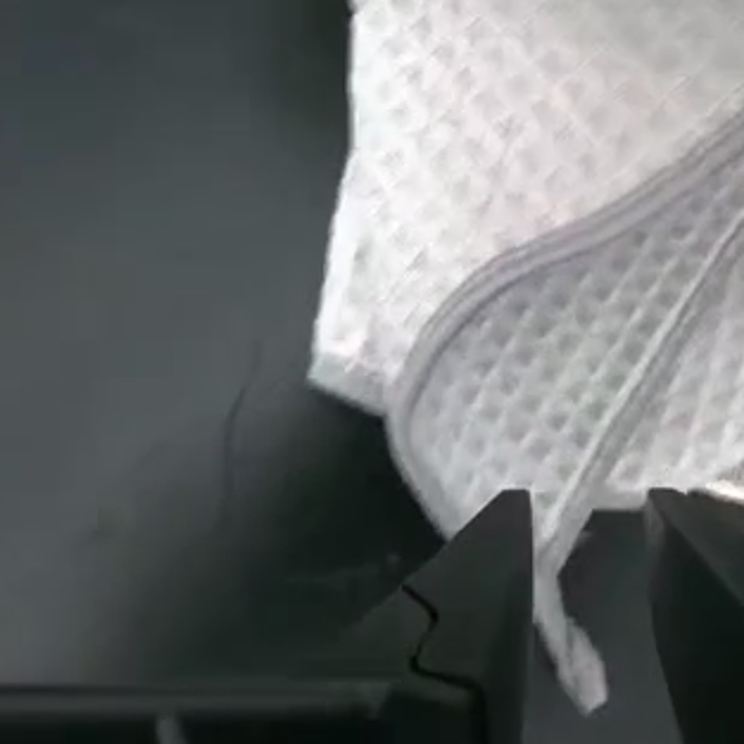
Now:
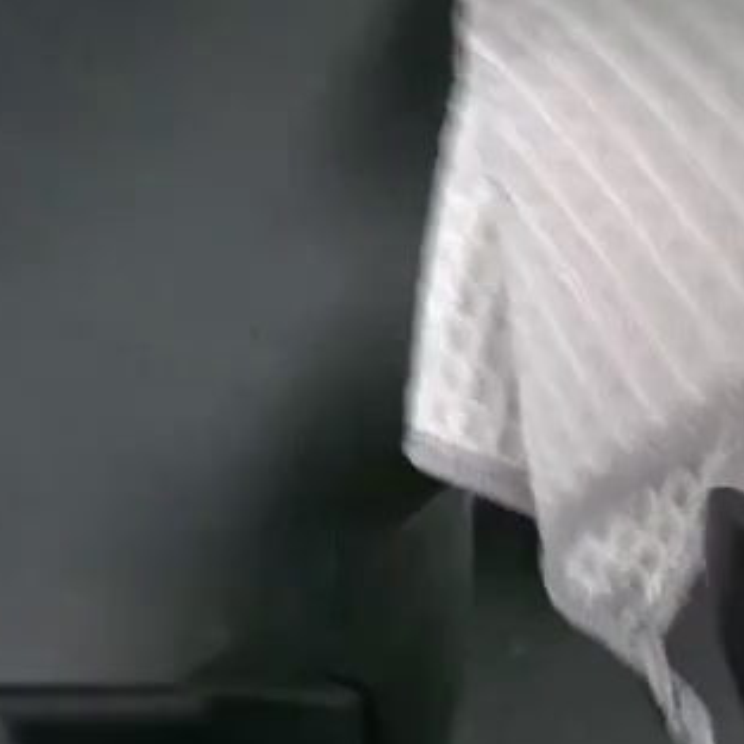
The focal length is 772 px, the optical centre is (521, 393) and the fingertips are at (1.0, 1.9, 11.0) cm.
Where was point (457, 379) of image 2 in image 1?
[354, 293]
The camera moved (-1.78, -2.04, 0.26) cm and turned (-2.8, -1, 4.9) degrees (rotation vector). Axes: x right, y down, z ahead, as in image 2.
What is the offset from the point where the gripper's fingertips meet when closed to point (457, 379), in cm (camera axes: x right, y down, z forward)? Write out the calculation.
Same point in image 1: (354, 293)
Lens distortion: small
With the camera's turn undone = (354, 293) rotated by (2.8, 1, -4.9) degrees = (357, 269)
Disparity in y = 269 - 379 = -110 px
Pixels from centre = 269 - 393 = -124 px
Depth = (focal length × move down - pixels from centre × move ahead) / disparity = (772 × (-2.04) - (-124) × 0.26) / (-110) = (-1574.88 - (-32.24)) / (-110) = -1542.64 / (-110) = 14.0 cm
Right of the camera = (x - centre x) × depth / focal length = (457 - 521) × 14.0 / 772 = -1.2 cm
Down from the camera = (y - centre y) × depth / focal length = (379 - 393) × 14.0 / 772 = -0.3 cm
Offset = (right, down, depth) - fingertips = (-1.2, -0.3, 14.0) - (1.0, 1.9, 11.0) = (-2.2, -2.2, 3.0) cm
Between the fingers? no
